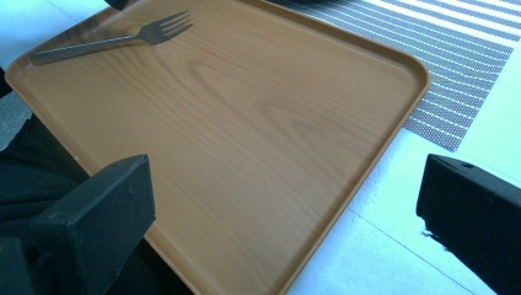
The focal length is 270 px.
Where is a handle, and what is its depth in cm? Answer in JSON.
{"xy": [44, 58], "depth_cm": 31.3}
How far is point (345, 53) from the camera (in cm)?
27.0
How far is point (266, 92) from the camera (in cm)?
25.2
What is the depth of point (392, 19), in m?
0.30
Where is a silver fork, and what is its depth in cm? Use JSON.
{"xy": [164, 28], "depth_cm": 32.4}
